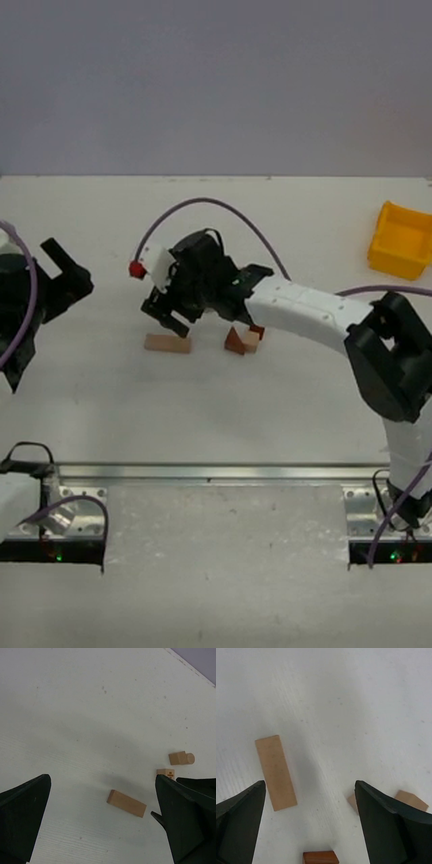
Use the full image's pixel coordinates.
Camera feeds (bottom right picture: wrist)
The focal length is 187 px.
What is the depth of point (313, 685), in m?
0.237
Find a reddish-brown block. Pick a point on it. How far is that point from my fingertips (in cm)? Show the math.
Where the fingertips would meet: pixel (311, 780), depth ≈ 14.9 cm
Reddish-brown block: pixel (321, 860), depth ≈ 22.2 cm
Ahead = object depth − fingertip depth = 22.2 − 14.9 = 7.3 cm
Right of the fingertips ≈ 1.1 cm
Down from the fingertips ≈ 10.5 cm
Total distance = √(ahead² + right² + down²) = √(7.3² + 1.1² + 10.5²) = 12.8 cm
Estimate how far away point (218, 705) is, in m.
0.220
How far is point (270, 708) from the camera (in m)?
0.230
